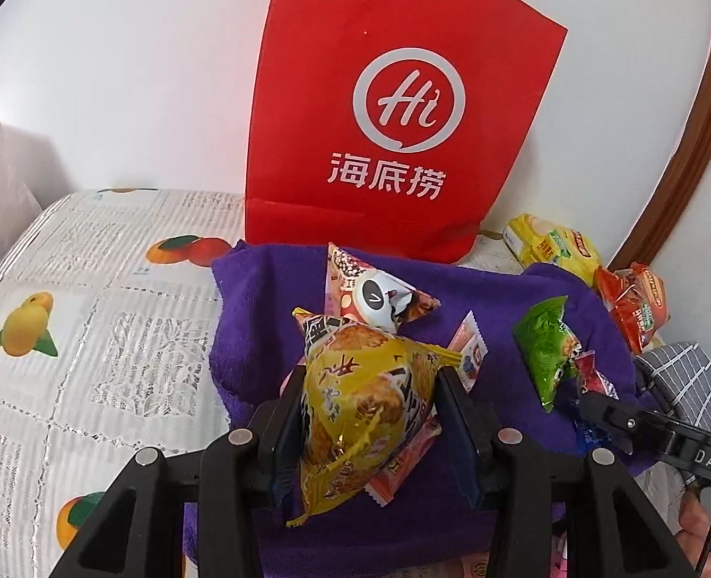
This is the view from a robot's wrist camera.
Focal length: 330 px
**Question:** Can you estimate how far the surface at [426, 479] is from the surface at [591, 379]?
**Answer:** 11.4 centimeters

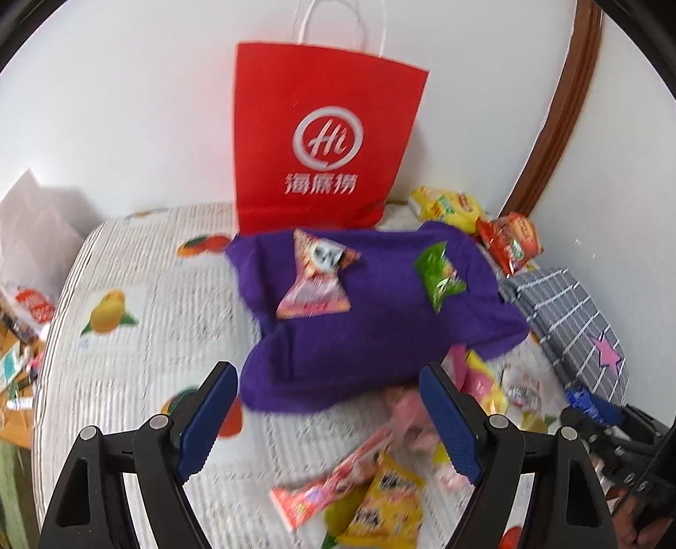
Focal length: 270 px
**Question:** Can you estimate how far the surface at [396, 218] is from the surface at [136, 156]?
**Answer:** 47.2 centimeters

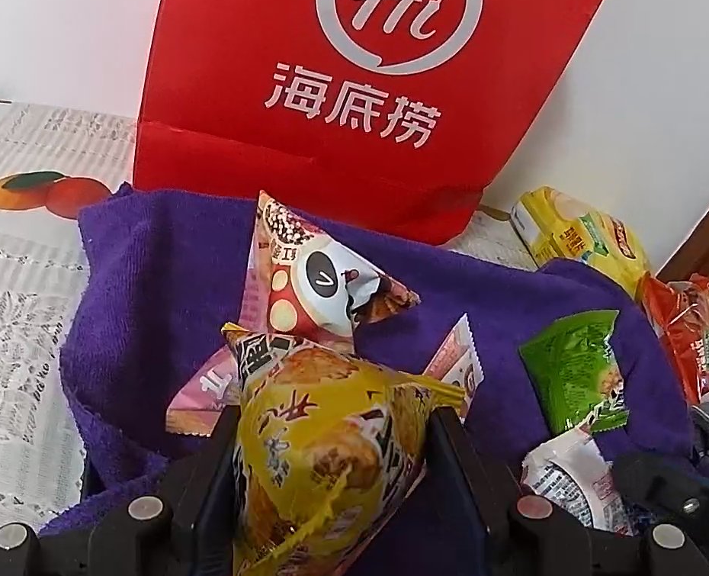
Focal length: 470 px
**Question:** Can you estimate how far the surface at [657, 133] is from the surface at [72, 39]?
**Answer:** 56.7 centimeters

